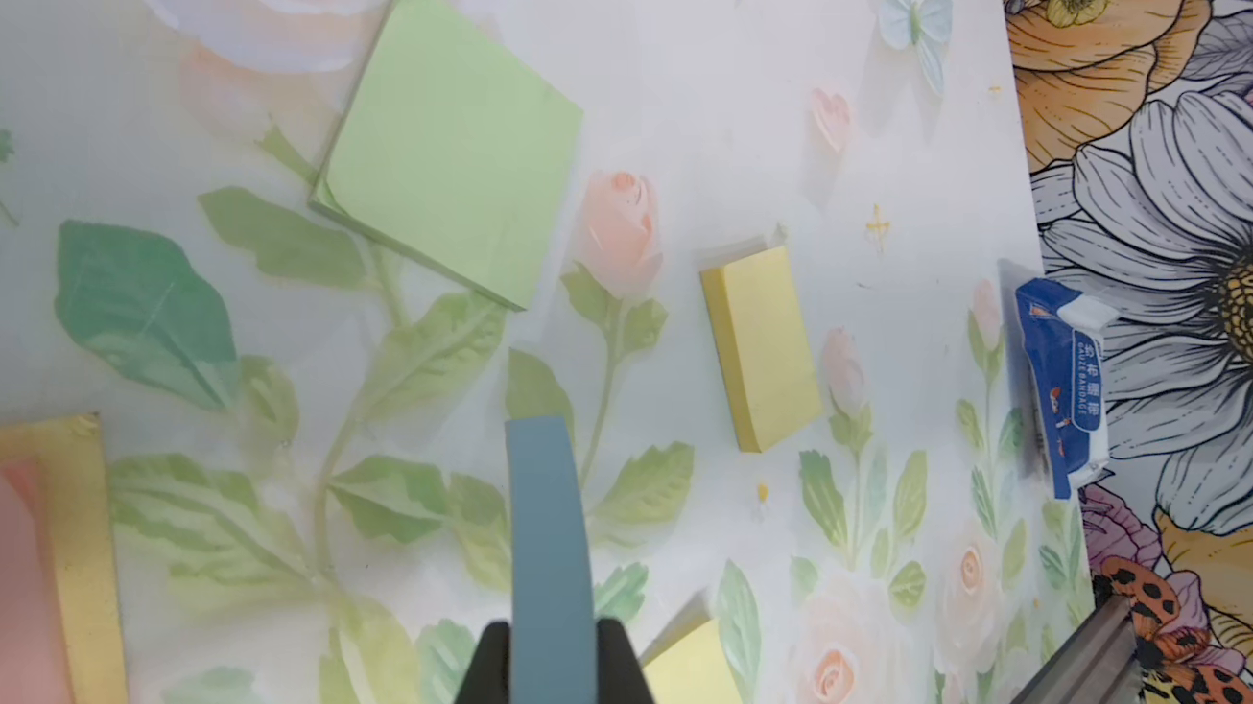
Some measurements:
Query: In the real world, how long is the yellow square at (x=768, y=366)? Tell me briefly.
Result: Looks like 7.7 centimeters.
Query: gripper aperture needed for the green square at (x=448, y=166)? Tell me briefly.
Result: Close to 7.9 centimeters.
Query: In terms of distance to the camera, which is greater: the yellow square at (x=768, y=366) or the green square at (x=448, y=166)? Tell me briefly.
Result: The yellow square is farther.
